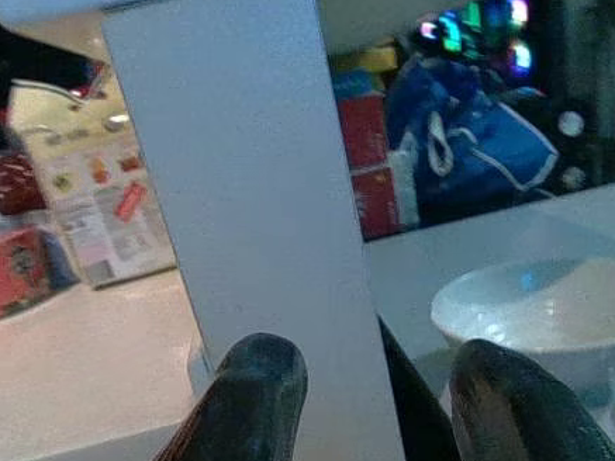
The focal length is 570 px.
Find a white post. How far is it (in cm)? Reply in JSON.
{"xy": [221, 66], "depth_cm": 24.3}
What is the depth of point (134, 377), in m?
0.384
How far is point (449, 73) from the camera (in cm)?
93.2
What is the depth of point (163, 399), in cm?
34.2
